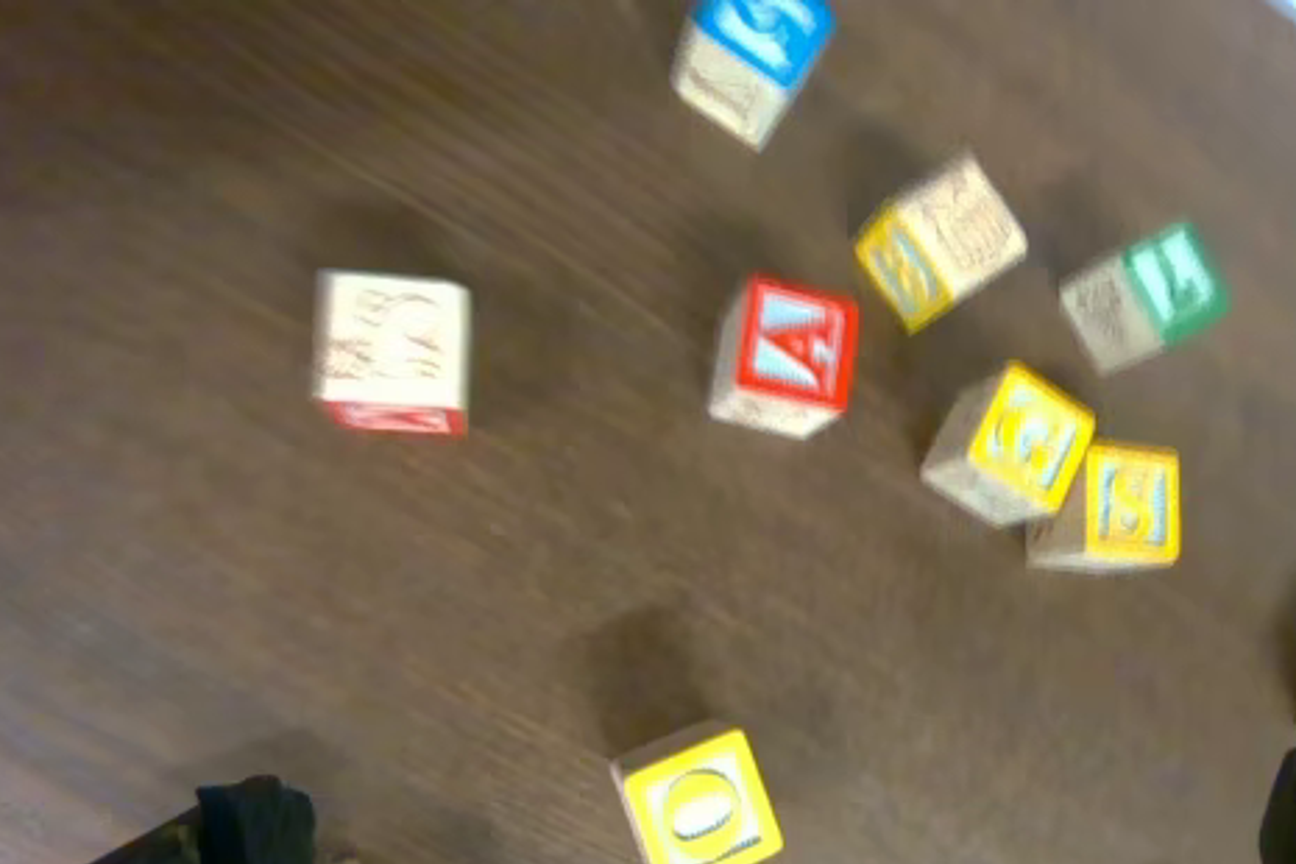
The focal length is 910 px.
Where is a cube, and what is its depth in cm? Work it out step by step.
Pixel: (940, 241)
Endpoints: (875, 285), (1002, 198)
Size in pixels = sqrt((1002 - 875)^2 + (285 - 198)^2) = 154 px
Actual size ≈ 4.3 cm
Distance from the camera = focal length * actual size / size in pixels = 910 * 4.3 / 154 = 25.4 cm
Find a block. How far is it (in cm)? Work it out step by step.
Pixel: (397, 321)
Endpoints: (319, 349), (470, 357)
Size in pixels = sqrt((470 - 319)^2 + (357 - 349)^2) = 151 px
Actual size ≈ 3.3 cm
Distance from the camera = focal length * actual size / size in pixels = 910 * 3.3 / 151 = 19.9 cm
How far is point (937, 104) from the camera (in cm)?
29.4
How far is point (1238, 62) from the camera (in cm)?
33.2
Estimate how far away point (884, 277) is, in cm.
27.2
